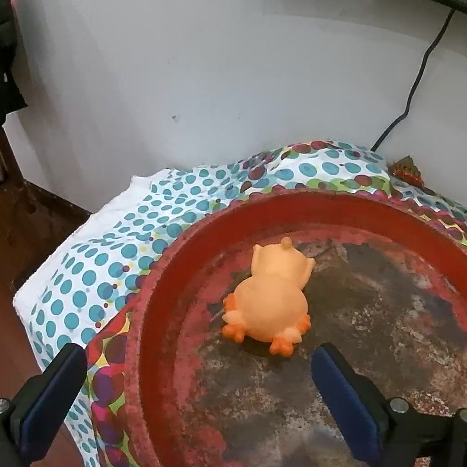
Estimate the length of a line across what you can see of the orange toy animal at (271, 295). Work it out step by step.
Real size ≈ 5.0 cm
Edges: (244, 280), (309, 317)
Size in the image = √((309 − 244)² + (317 − 280)²) = 75 px
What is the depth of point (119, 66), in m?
0.597
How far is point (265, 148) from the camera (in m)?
0.526
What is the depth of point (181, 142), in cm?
65.8
